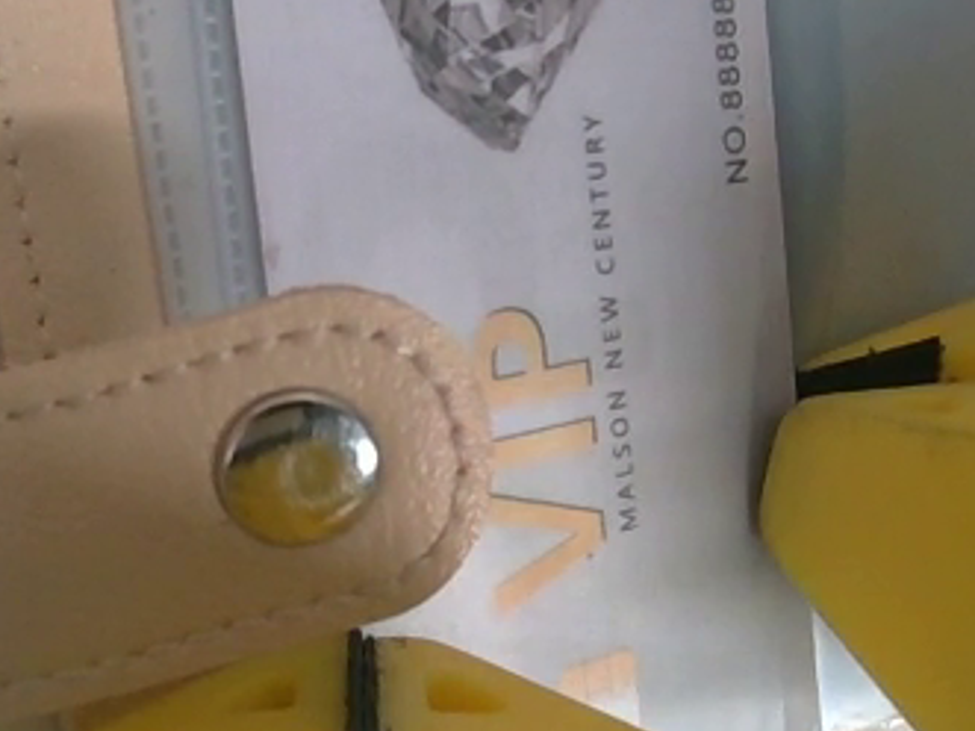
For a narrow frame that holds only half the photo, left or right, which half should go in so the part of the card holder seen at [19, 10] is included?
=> Left
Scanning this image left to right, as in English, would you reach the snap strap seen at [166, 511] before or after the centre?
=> Before
